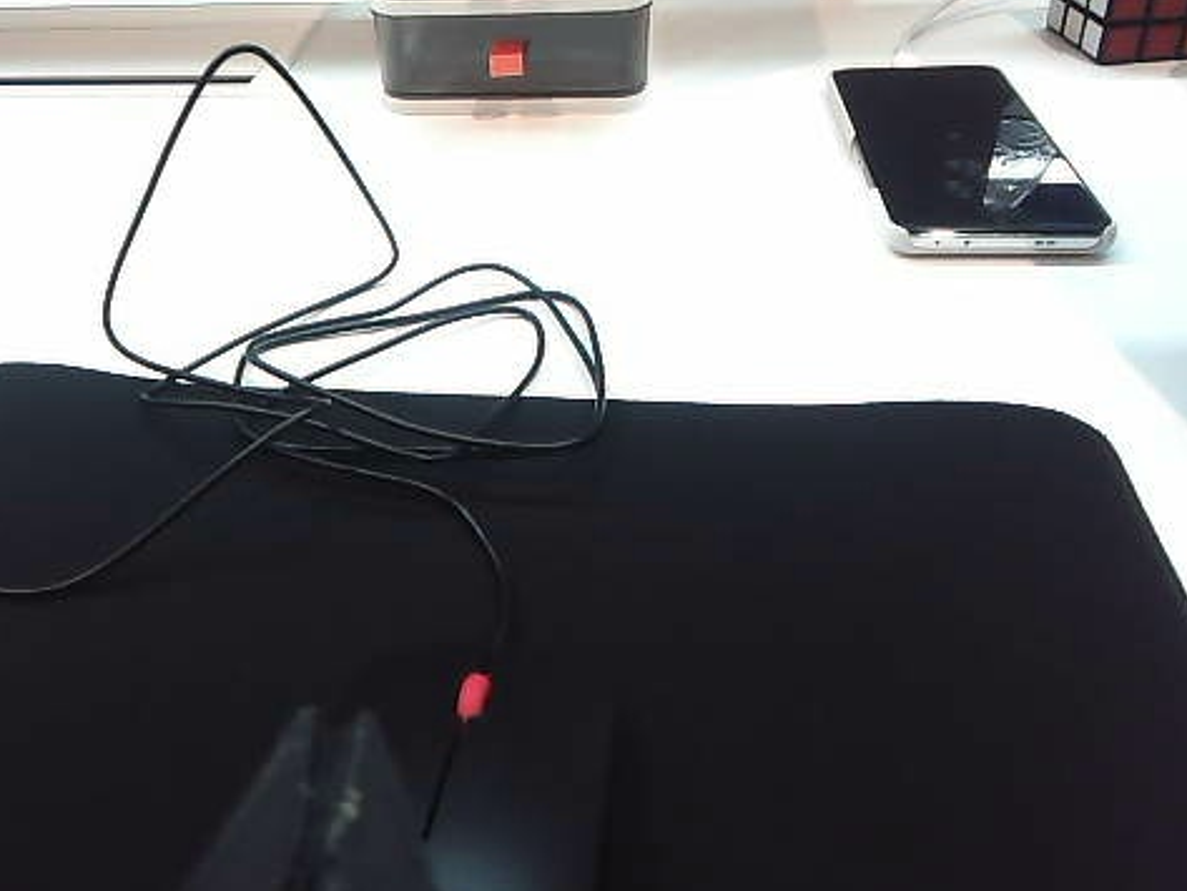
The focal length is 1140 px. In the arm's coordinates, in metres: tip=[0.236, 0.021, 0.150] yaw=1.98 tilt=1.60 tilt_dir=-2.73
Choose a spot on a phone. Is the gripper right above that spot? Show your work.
Phone: pixel (964, 161)
Going straight down, the gripper lands: below the image
Error right in the image ≈ 0.197 m
Error up in the image ≈ 0.356 m
Image right, in the arm's axes = (cos(yaw), sin(yaw)) = (cos(1.98), sin(1.98)) = (-0.398, 0.917)
Image up, in the arm's axes = (-sin(yaw), cos(yaw)) = (-0.917, -0.398)
Move = error right × image right + error up × image up = 0.197 × (-0.398, 0.917) + 0.356 × (-0.917, -0.398) = (-0.405, 0.039) m
Target = tip + move = (0.236, 0.021) + (-0.405, 0.039) = (-0.169, 0.060) m
Length of the move = √((-0.405)² + 0.039²) = 0.407 m
Lined up (within 0.02 m)? 0.407 ≥ 0.02, so no
